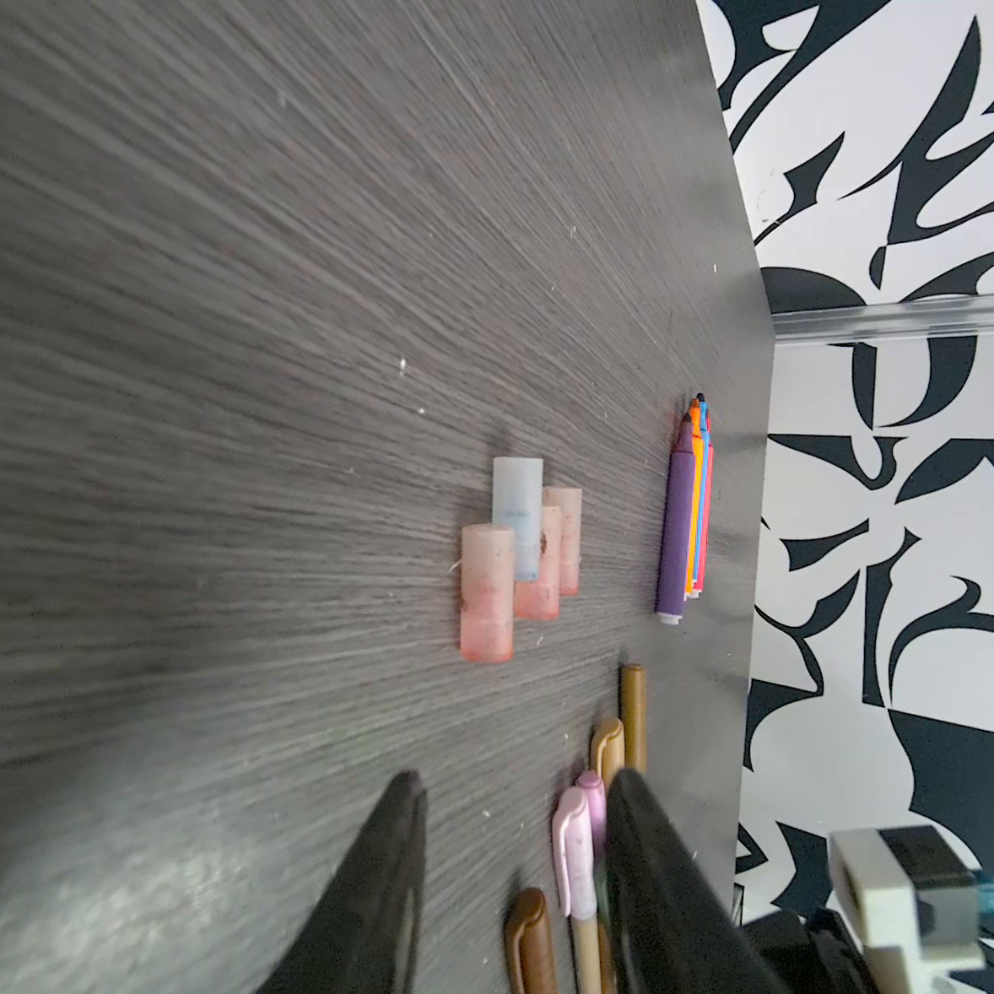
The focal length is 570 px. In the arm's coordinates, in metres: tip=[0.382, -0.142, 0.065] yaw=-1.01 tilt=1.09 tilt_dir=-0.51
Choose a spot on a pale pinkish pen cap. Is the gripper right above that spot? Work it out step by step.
Pale pinkish pen cap: at (573, 834)
Where the gripper would land: (296, 736)
Error right in the picture ≈ 0.129 m
Error up in the picture ≈ -0.087 m
Picture right, in the arm's axes = (cos(yaw), sin(yaw)) = (cos(-1.01), sin(-1.01)) = (0.532, -0.847)
Picture up, in the arm's axes = (-sin(yaw), cos(yaw)) = (0.847, 0.532)
Move = error right * picture right + error up * picture up = 0.129 * (0.532, -0.847) + (-0.087) * (0.847, 0.532) = (-0.005, -0.156) m
Goal = tip + move = (0.382, -0.142) + (-0.005, -0.156) = (0.377, -0.298) m
Distance to move = sqrt((-0.005)^2 + (-0.156)^2) = 0.156 m
Lined up (within 0.02 m)? 0.156 >= 0.02, so no
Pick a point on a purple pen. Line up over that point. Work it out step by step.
Purple pen: at (680, 476)
Where the gripper would land: (296, 736)
Error right in the picture ≈ 0.280 m
Error up in the picture ≈ 0.047 m
Picture right, in the arm's axes = (cos(yaw), sin(yaw)) = (cos(-1.01), sin(-1.01)) = (0.532, -0.847)
Picture up, in the arm's axes = (-sin(yaw), cos(yaw)) = (0.847, 0.532)
Move = error right * picture right + error up * picture up = 0.280 * (0.532, -0.847) + 0.047 * (0.847, 0.532) = (0.189, -0.212) m
Goal = tip + move = (0.382, -0.142) + (0.189, -0.212) = (0.571, -0.354) m
Distance to move = sqrt(0.189^2 + (-0.212)^2) = 0.284 m
Lined up already (within 0.02 m)? 0.284 >= 0.02, so no
